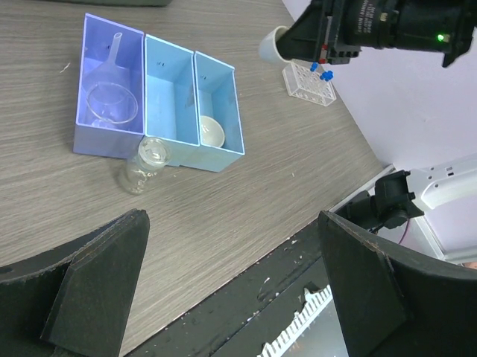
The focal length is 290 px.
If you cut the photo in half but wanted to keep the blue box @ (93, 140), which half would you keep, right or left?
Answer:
left
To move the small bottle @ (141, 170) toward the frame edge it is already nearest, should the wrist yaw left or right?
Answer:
right
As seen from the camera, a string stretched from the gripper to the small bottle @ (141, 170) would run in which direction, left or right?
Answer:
left
